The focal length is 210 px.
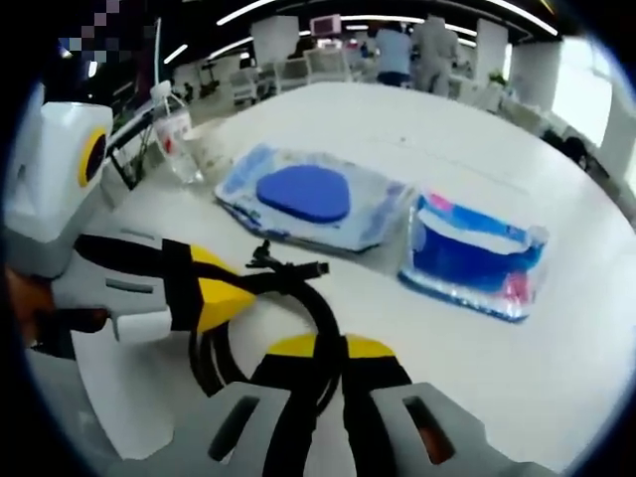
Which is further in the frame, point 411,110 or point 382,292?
point 411,110

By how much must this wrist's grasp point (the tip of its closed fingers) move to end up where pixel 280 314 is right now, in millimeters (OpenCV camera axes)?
(-47, -2, 21)

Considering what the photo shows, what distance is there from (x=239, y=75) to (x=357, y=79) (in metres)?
1.971

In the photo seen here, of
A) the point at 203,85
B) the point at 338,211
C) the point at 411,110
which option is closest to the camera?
the point at 338,211

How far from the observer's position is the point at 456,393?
0.320 ft

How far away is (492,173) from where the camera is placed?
250mm

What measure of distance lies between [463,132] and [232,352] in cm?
54.1

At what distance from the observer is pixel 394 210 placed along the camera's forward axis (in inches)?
6.77

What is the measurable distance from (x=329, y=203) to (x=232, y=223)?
0.356ft

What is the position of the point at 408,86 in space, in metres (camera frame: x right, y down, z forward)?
(0.896, -1.727, 1.741)

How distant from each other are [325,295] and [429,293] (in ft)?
0.269

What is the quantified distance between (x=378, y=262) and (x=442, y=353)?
9.0cm

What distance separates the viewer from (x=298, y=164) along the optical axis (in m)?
0.248

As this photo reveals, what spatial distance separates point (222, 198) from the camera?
0.225m

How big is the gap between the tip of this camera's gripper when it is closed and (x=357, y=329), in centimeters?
1.5

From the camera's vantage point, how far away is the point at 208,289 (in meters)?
0.103

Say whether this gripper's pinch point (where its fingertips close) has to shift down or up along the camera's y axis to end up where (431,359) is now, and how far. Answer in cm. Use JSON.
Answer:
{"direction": "down", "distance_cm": 2.6}

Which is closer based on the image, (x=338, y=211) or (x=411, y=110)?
(x=338, y=211)

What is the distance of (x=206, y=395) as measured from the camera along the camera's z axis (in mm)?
106

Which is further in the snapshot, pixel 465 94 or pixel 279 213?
pixel 465 94

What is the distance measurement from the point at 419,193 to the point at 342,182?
8.9cm

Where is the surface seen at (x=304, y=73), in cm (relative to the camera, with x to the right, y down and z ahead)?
(-26.4, -190.8, 179.6)

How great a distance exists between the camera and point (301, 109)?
45.9 cm

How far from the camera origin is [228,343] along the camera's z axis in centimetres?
13.0

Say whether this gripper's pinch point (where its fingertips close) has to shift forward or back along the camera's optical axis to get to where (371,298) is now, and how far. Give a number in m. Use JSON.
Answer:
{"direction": "forward", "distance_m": 0.024}

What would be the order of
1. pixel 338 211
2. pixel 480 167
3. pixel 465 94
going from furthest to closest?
1. pixel 465 94
2. pixel 480 167
3. pixel 338 211

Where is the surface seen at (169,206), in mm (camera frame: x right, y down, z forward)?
(-243, -56, 253)
